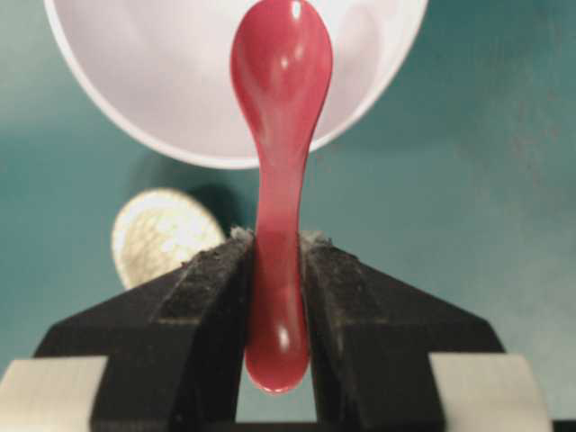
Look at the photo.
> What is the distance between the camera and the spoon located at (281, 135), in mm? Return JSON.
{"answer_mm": 168}
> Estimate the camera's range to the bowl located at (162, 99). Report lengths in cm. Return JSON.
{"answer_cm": 25.0}
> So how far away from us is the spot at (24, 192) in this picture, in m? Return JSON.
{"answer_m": 0.342}
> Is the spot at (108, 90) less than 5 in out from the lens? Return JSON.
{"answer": false}
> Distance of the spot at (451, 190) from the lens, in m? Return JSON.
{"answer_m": 0.281}
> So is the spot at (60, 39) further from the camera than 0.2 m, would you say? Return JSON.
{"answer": true}
